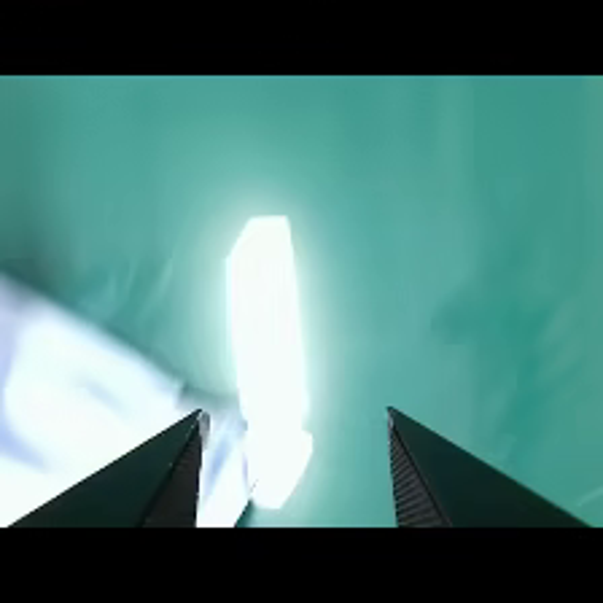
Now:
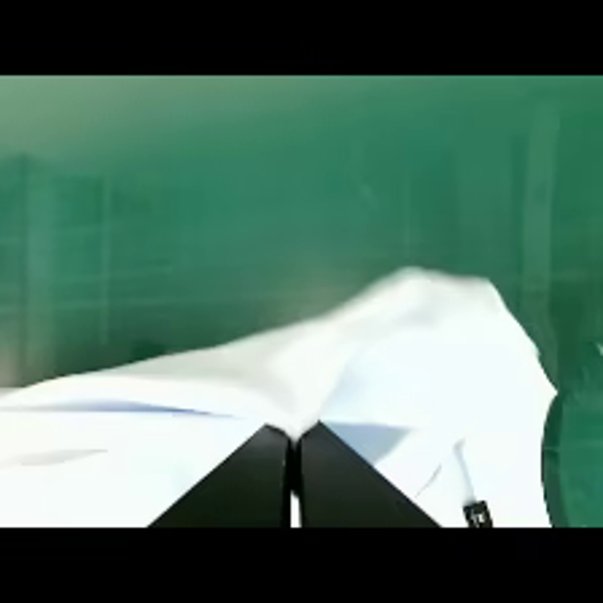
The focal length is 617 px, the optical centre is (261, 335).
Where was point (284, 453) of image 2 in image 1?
on the gripper
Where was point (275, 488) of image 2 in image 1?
on the gripper
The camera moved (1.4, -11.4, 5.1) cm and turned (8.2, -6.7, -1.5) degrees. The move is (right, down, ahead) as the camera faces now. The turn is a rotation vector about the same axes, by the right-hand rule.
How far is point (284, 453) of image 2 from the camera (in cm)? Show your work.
Match in image 1: it moves with the camera, so can't triangulate
Depth by eye ≈ 13.6 cm
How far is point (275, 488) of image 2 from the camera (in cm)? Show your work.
Match in image 1: it moves with the camera, so can't triangulate
Depth by eye ≈ 11.9 cm
